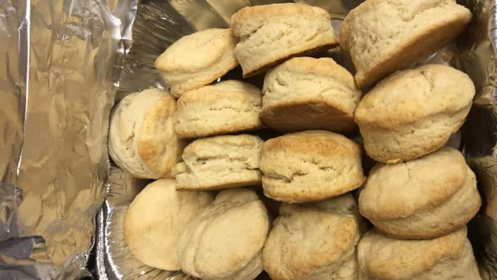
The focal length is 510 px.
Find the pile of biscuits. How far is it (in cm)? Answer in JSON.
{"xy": [312, 152], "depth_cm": 35.2}
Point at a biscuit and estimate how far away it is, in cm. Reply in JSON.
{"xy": [402, 24], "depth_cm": 33.5}
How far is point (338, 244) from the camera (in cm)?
36.1
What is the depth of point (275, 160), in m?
0.364
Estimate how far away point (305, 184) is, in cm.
35.4
